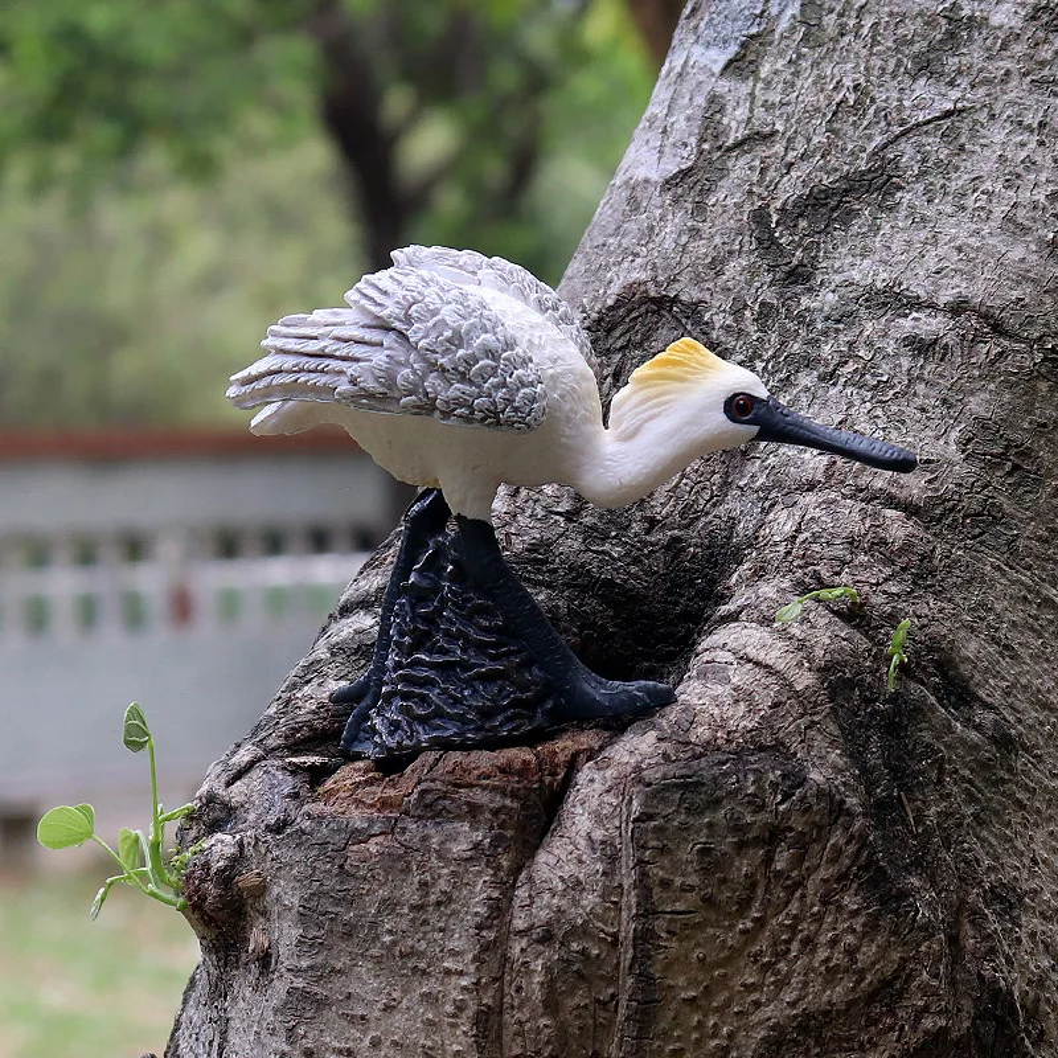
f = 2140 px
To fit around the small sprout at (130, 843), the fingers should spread 2.8 centimetres.
